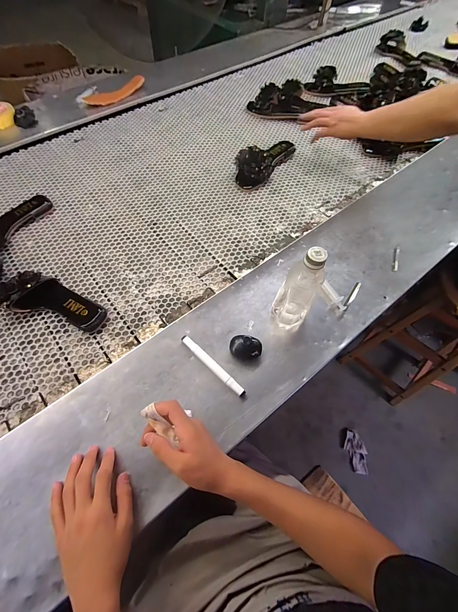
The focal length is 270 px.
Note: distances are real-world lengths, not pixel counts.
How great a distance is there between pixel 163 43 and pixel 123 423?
1784 mm

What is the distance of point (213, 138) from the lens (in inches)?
37.08

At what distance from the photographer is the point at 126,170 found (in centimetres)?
82.3

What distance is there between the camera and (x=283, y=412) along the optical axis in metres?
1.112

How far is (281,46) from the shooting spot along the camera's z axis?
1375 mm

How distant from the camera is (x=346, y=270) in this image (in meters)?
0.616

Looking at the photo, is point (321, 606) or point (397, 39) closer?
point (321, 606)

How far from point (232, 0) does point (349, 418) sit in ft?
7.176

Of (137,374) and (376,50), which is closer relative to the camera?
(137,374)

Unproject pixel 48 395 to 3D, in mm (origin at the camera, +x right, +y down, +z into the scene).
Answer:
(-337, 167, 464)

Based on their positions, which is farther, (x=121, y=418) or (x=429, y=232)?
(x=429, y=232)

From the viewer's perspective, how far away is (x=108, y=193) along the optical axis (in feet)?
2.531

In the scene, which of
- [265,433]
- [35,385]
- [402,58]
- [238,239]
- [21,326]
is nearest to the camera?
[35,385]

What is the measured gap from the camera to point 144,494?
14.81 inches

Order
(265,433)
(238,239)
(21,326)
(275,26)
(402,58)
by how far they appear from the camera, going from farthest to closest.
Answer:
(275,26)
(402,58)
(265,433)
(238,239)
(21,326)

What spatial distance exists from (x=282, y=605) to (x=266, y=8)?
84.88 inches

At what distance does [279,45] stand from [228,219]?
124.1 cm

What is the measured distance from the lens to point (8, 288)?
20.19 inches

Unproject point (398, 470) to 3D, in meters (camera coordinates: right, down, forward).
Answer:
(0.670, 0.660, 1.069)

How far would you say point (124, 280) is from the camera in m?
0.609

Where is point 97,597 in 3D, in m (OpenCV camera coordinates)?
(-0.154, 0.341, 0.284)

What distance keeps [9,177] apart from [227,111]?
2.561 feet

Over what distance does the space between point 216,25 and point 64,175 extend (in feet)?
4.164
